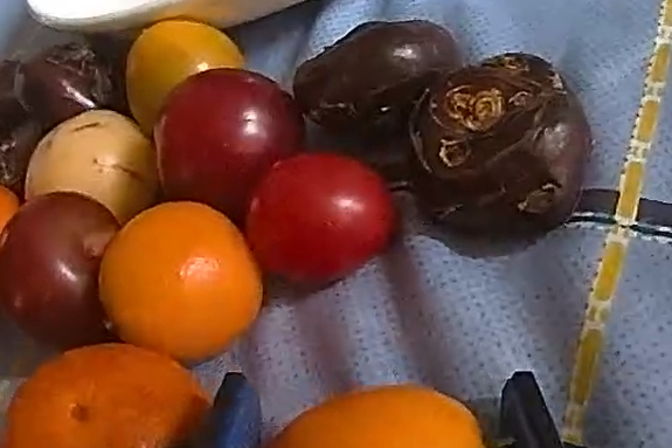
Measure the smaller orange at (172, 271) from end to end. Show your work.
Real size: about 3.4 cm
Endpoints: (144, 211), (212, 354)
Size in pixels = sqrt((212 - 144)^2 + (354 - 211)^2) = 158 px
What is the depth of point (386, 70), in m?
0.160
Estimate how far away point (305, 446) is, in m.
0.106
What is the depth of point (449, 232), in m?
0.157
